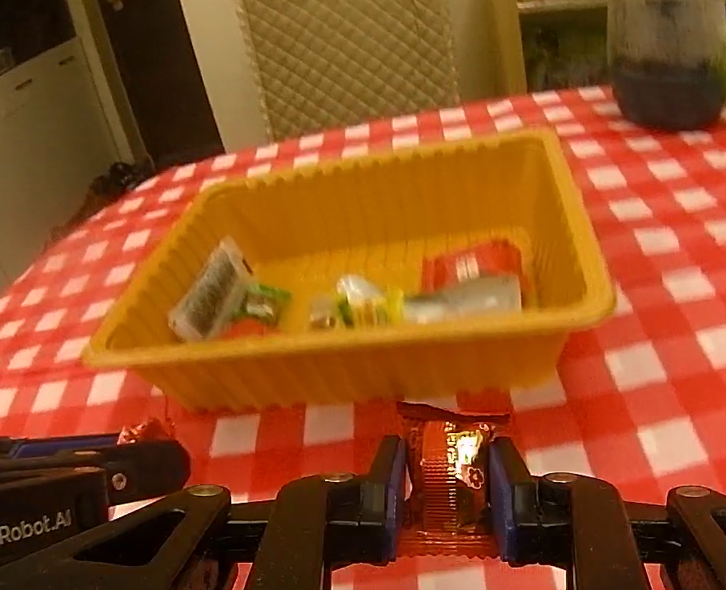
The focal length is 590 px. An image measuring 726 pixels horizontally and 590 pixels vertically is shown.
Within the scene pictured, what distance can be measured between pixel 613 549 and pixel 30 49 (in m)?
3.277

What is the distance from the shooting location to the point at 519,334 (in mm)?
244

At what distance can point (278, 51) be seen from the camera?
1.172m

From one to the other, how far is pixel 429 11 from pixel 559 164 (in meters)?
0.921

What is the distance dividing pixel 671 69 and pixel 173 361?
0.482 metres

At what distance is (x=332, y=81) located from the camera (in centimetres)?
120.6

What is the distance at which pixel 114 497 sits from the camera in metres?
0.156

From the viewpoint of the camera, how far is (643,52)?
1.572ft

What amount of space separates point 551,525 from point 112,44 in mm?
3523

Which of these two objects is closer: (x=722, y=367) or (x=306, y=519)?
(x=306, y=519)

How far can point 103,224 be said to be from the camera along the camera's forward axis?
0.646 meters

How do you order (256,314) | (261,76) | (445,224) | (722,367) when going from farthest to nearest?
(261,76), (445,224), (256,314), (722,367)

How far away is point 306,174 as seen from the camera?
1.443 feet

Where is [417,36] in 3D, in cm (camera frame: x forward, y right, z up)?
(115.3, 10.0, 53.4)

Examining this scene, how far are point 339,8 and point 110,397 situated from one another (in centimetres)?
100.7

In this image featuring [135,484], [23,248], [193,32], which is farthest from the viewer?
[23,248]

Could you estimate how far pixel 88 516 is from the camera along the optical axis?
0.121 metres

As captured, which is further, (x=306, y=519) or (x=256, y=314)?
(x=256, y=314)

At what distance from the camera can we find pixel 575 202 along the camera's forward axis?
1.019ft

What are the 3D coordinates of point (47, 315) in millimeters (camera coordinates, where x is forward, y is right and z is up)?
(503, -296, -17)

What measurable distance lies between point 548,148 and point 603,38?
3.827 feet

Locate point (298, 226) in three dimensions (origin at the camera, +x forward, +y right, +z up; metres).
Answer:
(0.455, -0.050, 0.052)

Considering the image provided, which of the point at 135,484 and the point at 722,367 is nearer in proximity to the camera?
the point at 135,484
